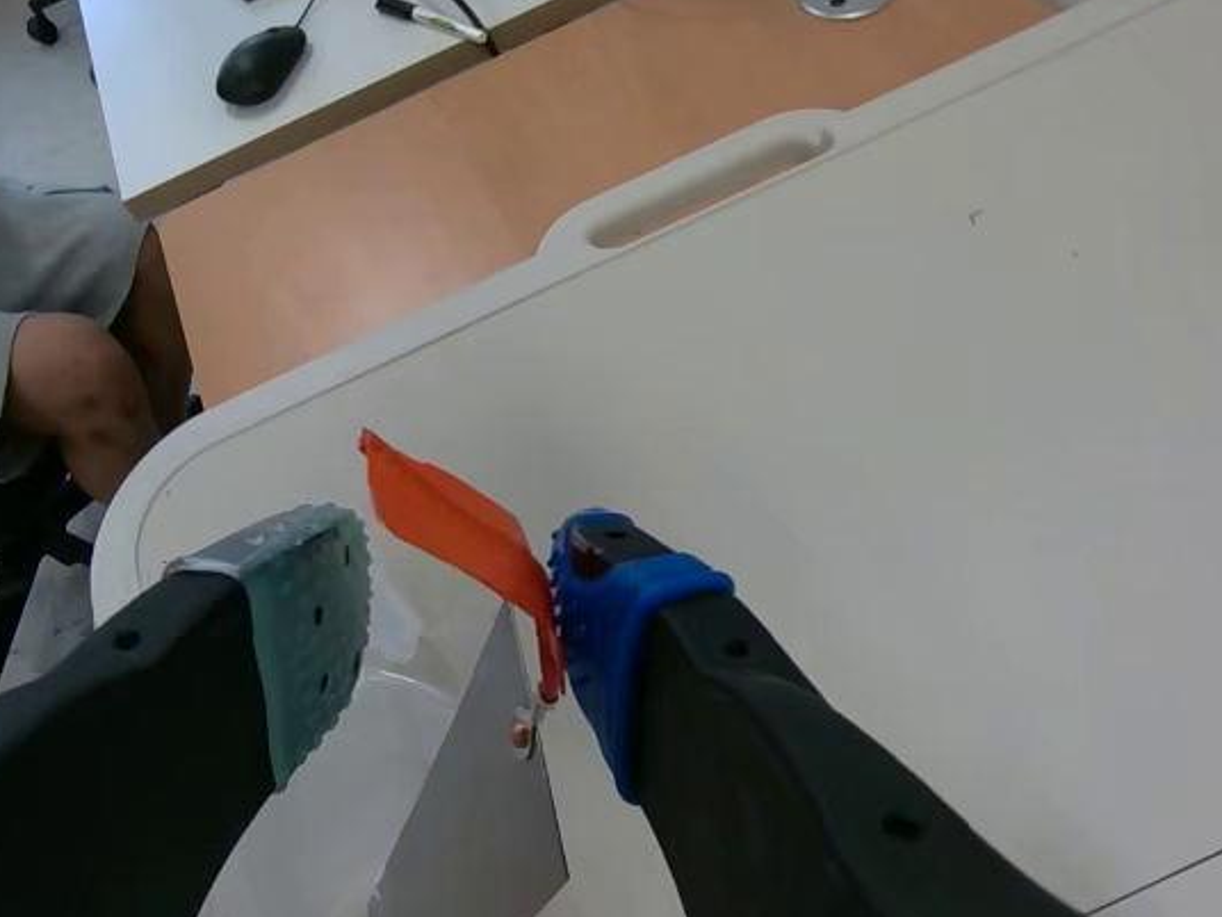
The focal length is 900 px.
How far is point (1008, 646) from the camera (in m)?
0.24
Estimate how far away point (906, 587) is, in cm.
25.5
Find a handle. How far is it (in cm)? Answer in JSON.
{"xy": [771, 149], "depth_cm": 35.4}
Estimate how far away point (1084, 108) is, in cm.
31.7
